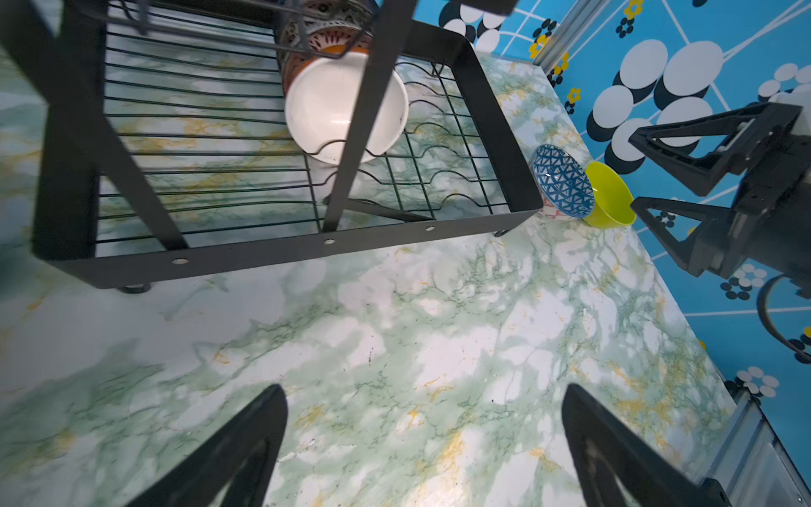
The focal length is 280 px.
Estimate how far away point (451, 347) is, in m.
0.303
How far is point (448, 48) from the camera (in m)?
0.439
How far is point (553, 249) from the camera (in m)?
0.431
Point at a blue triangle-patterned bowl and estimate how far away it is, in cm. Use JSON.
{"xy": [561, 178], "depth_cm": 45.9}
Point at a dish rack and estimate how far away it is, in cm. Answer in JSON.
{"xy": [181, 187], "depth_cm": 25.6}
